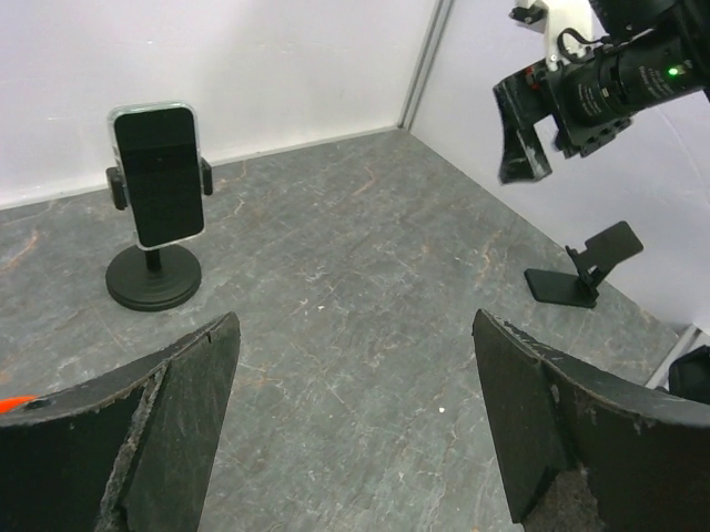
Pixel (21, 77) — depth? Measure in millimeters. about 528 mm
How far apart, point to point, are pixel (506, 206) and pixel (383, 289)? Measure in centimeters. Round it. about 39 cm
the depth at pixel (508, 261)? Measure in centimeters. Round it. about 76 cm
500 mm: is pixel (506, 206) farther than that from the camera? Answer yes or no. yes
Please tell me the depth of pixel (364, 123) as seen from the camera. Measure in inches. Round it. about 39 in
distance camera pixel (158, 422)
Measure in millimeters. about 90 mm
